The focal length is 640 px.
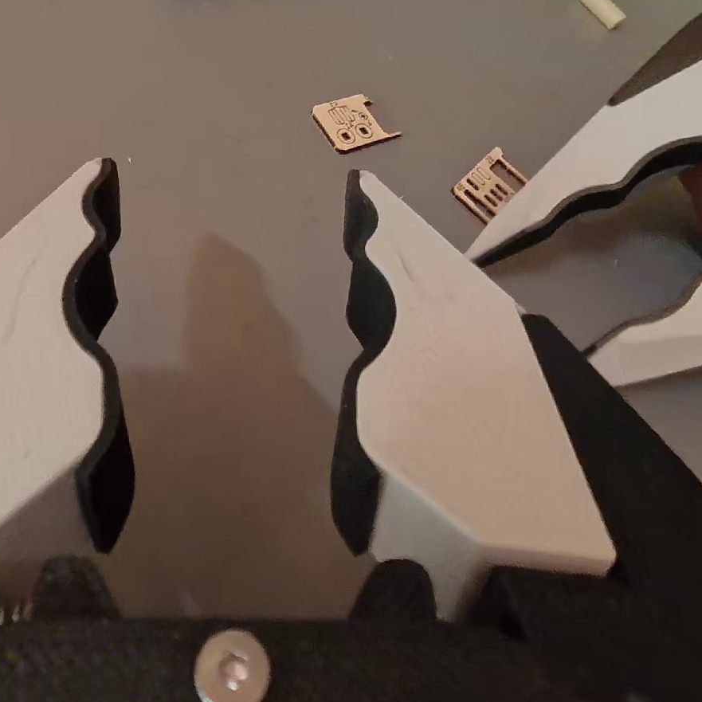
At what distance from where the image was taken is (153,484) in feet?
0.533

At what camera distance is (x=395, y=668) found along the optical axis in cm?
5.7

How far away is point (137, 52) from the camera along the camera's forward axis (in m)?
0.209

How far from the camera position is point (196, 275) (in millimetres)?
188

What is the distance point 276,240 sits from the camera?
20.6 cm

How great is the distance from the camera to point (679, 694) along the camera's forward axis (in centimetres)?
6.4

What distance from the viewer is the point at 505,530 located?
2.85 inches

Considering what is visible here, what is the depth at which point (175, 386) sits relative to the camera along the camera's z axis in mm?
174
